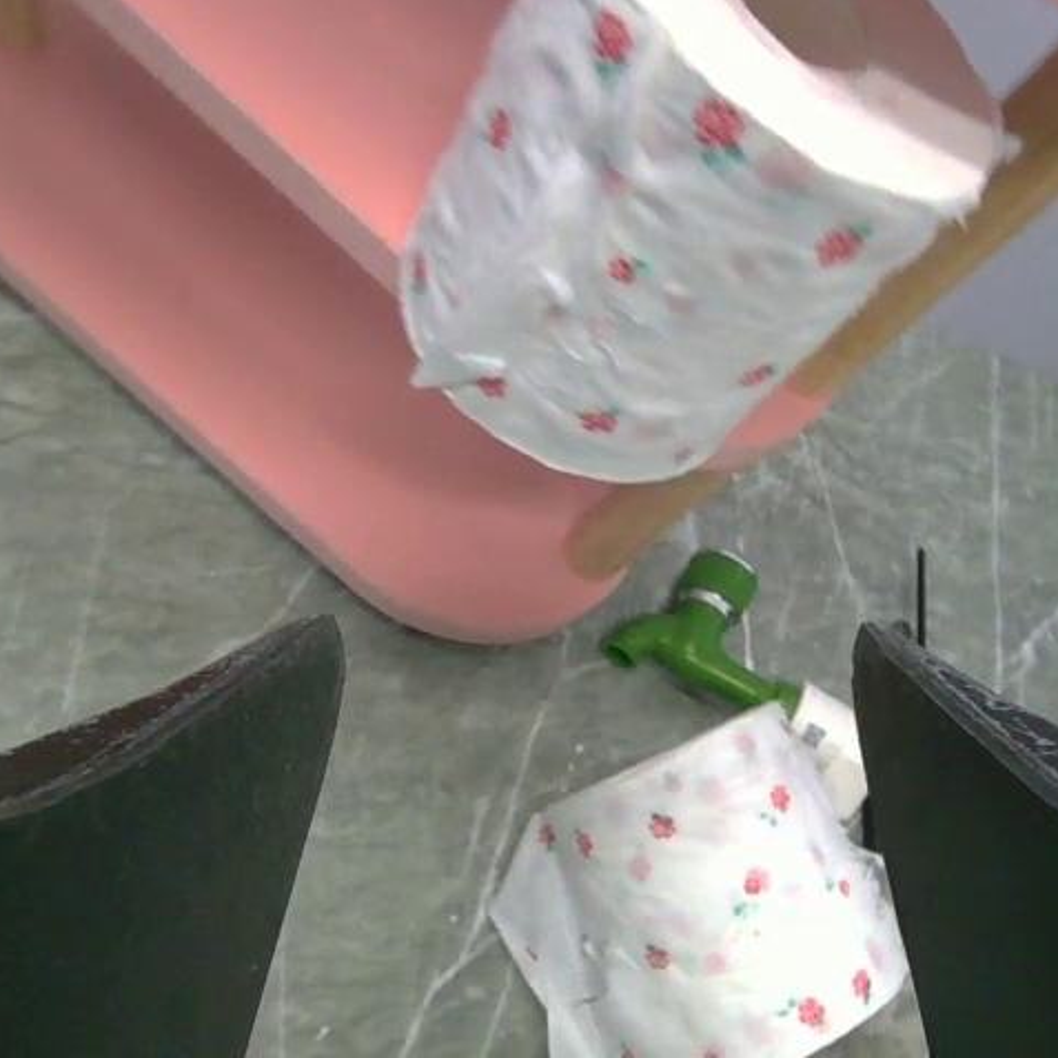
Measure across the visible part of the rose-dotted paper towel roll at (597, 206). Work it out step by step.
True size ~ 9.7 cm
Edges: (457, 136), (834, 325)
Size in the image = sqrt((834 - 457)**2 + (325 - 136)**2) = 422 px
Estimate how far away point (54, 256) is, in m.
0.396
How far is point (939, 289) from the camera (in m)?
0.285
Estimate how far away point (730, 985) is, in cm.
33.1
